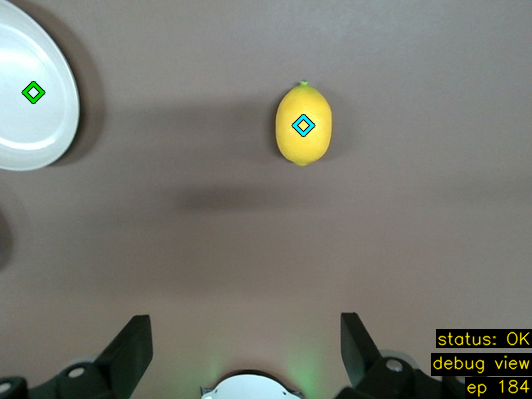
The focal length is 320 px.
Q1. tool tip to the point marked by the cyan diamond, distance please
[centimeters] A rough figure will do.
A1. 23

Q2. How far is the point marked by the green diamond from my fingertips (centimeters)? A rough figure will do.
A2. 41

